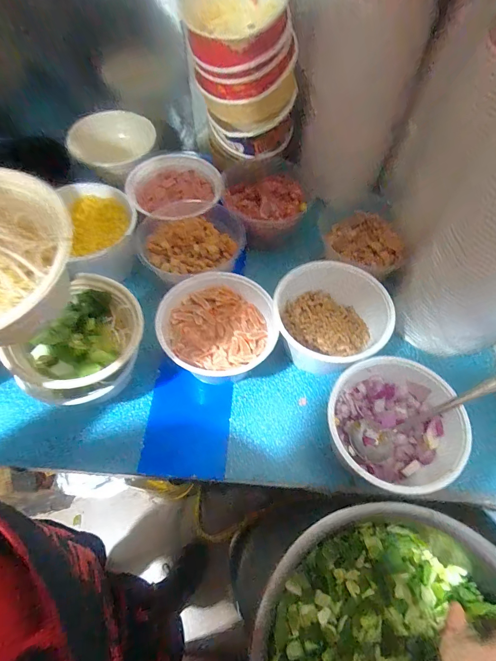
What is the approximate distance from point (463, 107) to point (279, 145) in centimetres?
30.1

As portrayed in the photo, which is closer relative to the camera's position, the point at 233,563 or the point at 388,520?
the point at 388,520

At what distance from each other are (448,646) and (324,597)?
139 millimetres

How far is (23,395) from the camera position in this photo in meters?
0.520

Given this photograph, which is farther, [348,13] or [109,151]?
[109,151]

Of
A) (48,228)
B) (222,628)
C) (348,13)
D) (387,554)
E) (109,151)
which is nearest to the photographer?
(48,228)

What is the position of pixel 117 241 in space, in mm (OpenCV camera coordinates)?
(-206, -136, 562)

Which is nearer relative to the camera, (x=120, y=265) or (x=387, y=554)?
(x=387, y=554)

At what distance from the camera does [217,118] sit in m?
0.636

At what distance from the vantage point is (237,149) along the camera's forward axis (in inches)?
26.82

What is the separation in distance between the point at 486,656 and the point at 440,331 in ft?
1.301

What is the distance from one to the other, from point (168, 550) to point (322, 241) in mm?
1037

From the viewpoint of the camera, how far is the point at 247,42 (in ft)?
1.815

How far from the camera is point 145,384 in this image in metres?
0.531

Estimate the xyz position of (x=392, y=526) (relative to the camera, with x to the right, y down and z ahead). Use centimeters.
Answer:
(19.9, 27.2, 44.1)

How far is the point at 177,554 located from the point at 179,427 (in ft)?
2.603

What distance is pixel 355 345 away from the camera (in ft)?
1.743

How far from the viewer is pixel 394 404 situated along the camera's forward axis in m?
0.472

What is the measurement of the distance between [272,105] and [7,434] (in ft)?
2.222

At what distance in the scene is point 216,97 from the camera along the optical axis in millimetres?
617

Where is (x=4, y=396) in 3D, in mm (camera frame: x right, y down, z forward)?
(-371, 103, 517)

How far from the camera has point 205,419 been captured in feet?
1.650

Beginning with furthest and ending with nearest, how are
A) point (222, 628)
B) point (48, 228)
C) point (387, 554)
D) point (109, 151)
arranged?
point (222, 628) > point (109, 151) > point (387, 554) > point (48, 228)
